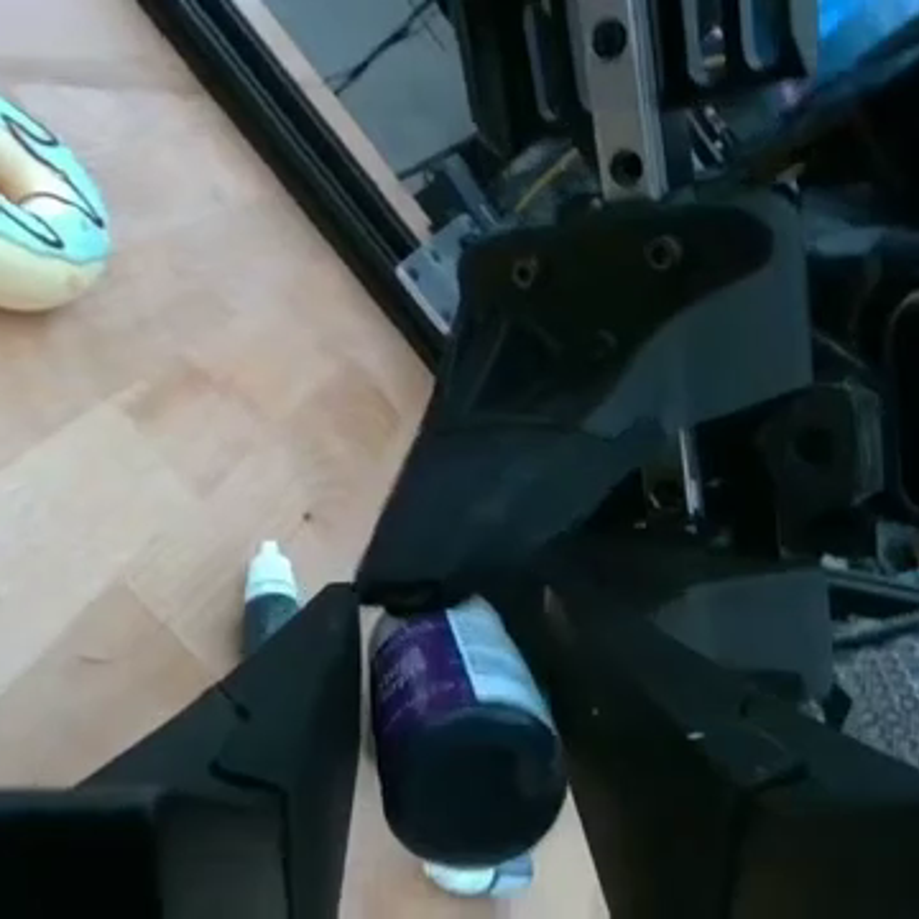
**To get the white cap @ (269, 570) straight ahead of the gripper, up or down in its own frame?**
down

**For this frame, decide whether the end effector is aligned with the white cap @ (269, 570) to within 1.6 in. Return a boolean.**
false

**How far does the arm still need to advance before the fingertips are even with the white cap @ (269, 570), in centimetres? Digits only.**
15.6

